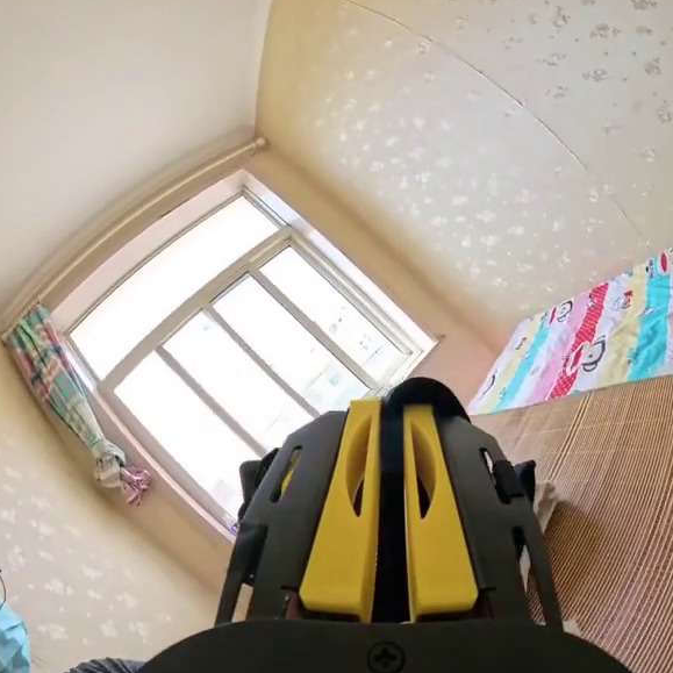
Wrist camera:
Input: How far does pixel (374, 281) lie from the point of view of this shot?
Output: 2.10 m
Input: In this picture, how far from the camera is pixel (171, 474)?
Output: 1.67 m
Input: How far does pixel (286, 143) lie from the point of view of this shot?
Output: 2.24 m
Input: Tell me the distance from the viewpoint to pixel (611, 382).
Output: 0.68 m
